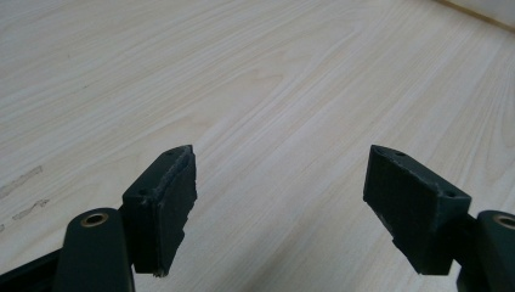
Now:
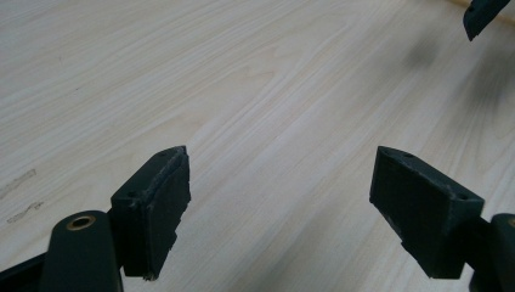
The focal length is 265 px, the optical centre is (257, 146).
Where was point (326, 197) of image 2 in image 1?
[334, 202]
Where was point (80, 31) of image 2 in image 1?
[89, 29]
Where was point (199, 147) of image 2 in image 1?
[207, 149]
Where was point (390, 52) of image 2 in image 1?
[398, 59]
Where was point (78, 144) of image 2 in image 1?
[84, 142]
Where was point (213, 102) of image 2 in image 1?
[220, 104]
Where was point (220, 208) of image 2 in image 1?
[228, 210]
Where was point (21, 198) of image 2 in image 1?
[26, 195]
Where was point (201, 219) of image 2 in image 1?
[208, 221]
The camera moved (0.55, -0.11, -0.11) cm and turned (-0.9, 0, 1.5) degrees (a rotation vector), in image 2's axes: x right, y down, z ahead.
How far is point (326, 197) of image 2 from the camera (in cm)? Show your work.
Same point in image 1: (334, 202)
Lens distortion: small
With the camera's turn undone = (334, 202) rotated by (0.9, 0, -1.5) degrees = (335, 196)
Shift in x = 335 - 326 = 9 px, too small to triangulate
Depth by eye ≈ 16.4 cm
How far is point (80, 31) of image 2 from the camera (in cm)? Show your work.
Same point in image 1: (89, 29)
Lens distortion: small
With the camera's turn undone = (89, 29) rotated by (0.9, 0, -1.5) degrees = (85, 28)
Shift in x = 85 - 80 = 5 px, too small to triangulate
Depth by eye ≈ 26.7 cm
